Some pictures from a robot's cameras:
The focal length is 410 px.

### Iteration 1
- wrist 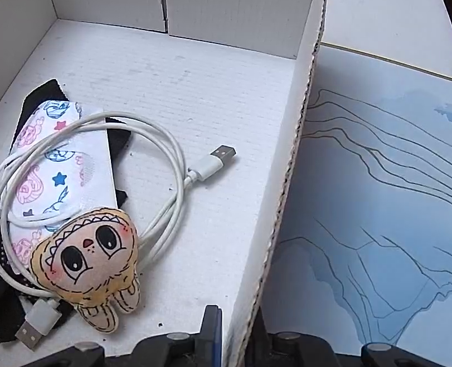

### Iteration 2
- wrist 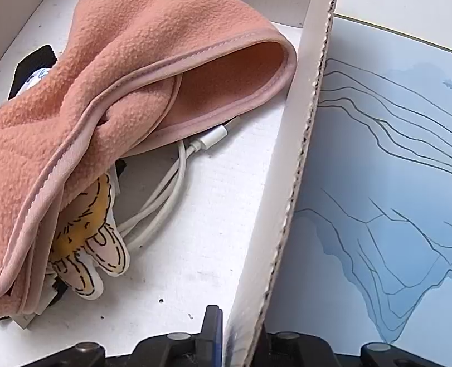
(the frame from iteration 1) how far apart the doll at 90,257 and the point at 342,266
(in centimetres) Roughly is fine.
~13cm
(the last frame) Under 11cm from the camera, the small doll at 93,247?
No.
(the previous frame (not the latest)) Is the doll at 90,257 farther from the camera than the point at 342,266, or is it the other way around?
The point at 342,266, it's more distant.
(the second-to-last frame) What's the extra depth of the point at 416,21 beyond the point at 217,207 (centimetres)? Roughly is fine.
Roughly 10cm farther from the camera.
